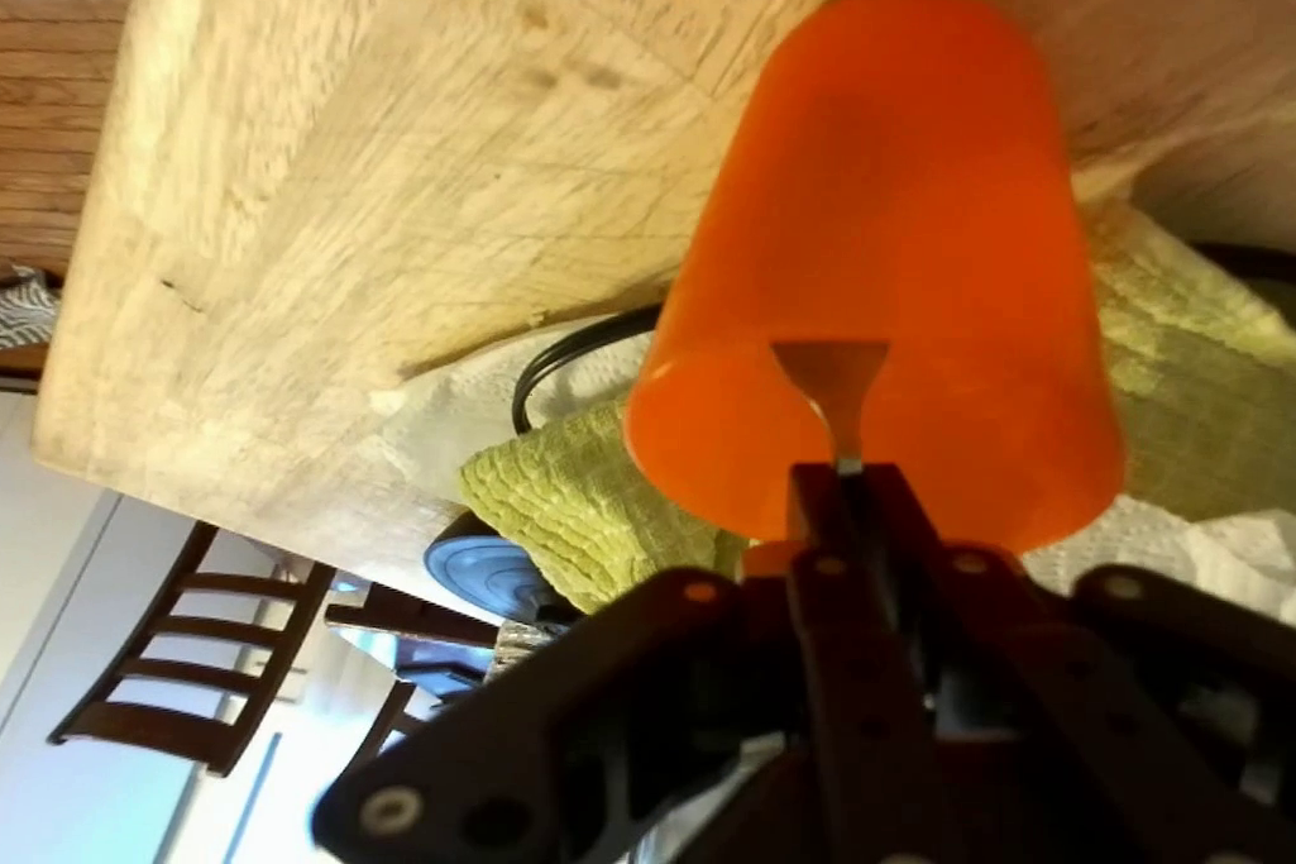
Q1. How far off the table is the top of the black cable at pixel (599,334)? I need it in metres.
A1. 0.015 m

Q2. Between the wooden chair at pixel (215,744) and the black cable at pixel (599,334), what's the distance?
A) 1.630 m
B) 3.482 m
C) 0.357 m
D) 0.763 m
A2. A) 1.630 m

